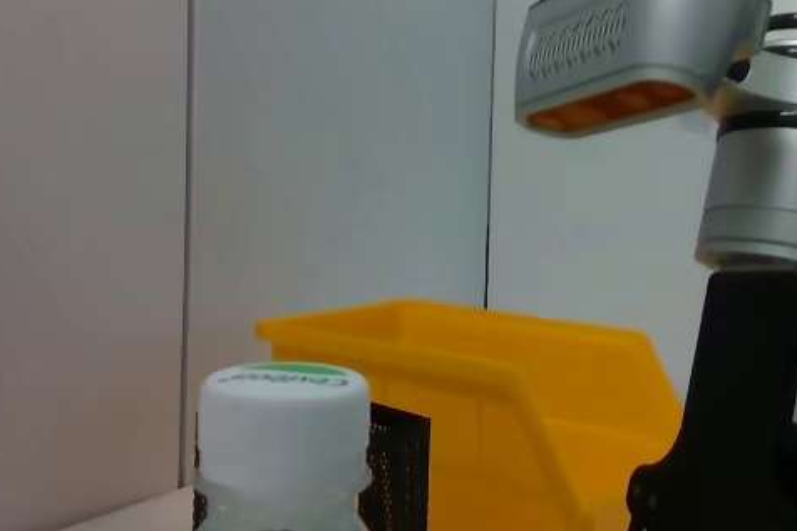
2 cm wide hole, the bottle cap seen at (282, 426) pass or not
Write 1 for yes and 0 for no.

0

